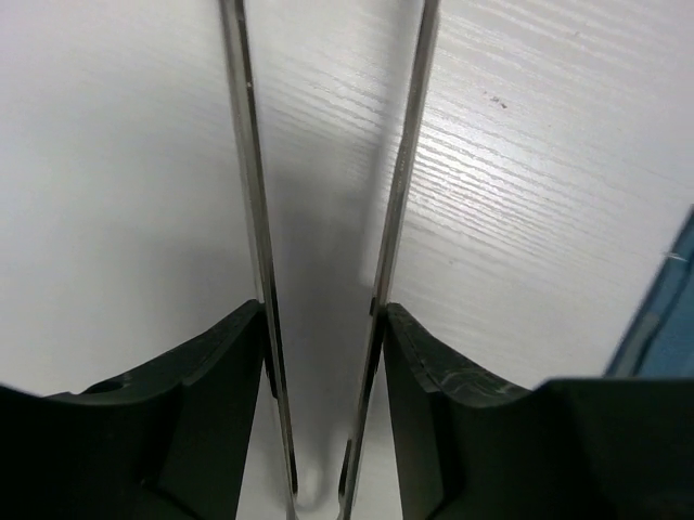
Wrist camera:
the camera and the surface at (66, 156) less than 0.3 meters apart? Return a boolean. true
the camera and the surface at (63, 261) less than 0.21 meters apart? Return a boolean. true
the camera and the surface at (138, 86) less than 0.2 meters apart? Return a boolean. true
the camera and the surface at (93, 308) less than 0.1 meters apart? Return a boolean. false
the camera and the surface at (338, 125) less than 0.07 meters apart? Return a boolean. false
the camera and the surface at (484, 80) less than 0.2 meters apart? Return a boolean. true
